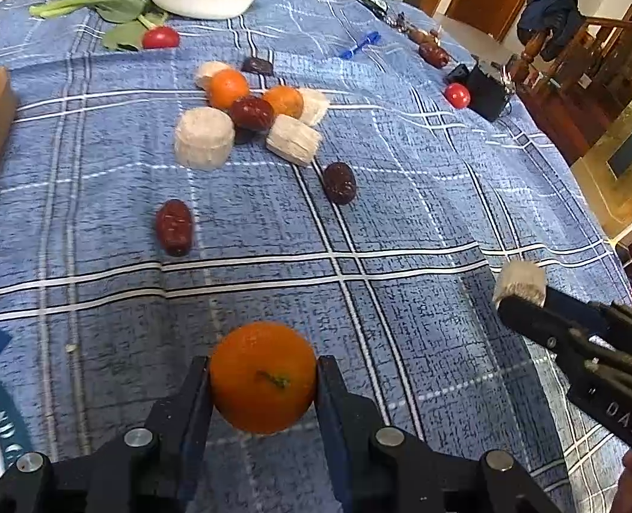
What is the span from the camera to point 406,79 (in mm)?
373

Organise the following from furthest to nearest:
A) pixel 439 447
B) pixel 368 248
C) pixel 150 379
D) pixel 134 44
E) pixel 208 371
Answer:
1. pixel 134 44
2. pixel 368 248
3. pixel 439 447
4. pixel 150 379
5. pixel 208 371

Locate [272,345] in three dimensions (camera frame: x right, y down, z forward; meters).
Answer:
(-0.012, 0.025, 0.103)

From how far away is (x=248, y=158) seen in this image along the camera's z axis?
0.23 m

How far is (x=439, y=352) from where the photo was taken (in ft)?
0.64

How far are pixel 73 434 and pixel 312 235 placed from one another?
159mm

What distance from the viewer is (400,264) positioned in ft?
0.72

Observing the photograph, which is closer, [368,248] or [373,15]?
[368,248]

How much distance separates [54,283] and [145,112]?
0.452 ft

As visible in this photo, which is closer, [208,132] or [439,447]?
[439,447]

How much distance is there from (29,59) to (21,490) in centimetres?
34.0

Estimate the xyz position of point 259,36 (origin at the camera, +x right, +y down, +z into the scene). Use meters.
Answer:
(-0.051, -0.227, 0.330)

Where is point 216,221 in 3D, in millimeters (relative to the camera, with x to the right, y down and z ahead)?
(-53, -19, 193)

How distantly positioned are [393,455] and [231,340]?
0.06 meters

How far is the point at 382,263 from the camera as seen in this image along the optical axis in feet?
0.70

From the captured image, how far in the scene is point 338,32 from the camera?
0.40m

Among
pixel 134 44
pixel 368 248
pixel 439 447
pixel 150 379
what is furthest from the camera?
pixel 134 44

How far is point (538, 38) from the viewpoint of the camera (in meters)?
2.21

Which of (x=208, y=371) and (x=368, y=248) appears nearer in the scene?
(x=208, y=371)

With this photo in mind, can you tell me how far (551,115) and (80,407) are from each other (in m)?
3.24

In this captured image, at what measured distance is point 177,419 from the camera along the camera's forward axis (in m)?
0.08

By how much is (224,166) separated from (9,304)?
0.482 ft

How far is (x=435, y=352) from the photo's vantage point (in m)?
0.19
